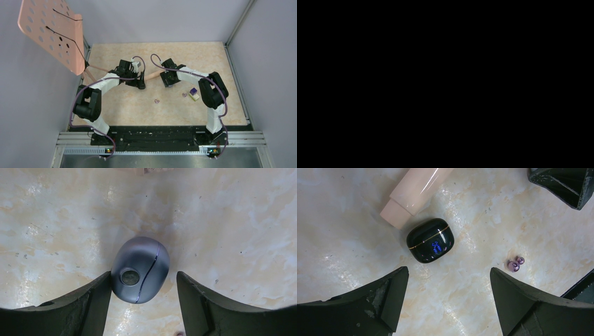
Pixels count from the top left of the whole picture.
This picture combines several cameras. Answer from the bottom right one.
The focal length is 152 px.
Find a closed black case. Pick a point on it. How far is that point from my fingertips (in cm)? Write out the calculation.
Where the fingertips would meet: pixel (447, 271), depth ≈ 14.9 cm
Closed black case: pixel (430, 240), depth ≈ 16.7 cm
Ahead = object depth - fingertip depth = 16.7 - 14.9 = 1.8 cm
Right of the fingertips ≈ -1.9 cm
Down from the fingertips ≈ -3.2 cm
Total distance = sqrt(ahead^2 + right^2 + down^2) = sqrt(1.8^2 + (-1.9)^2 + (-3.2)^2) = 4.1 cm
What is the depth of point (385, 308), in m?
0.098
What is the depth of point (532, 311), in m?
0.073
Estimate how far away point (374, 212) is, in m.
0.160
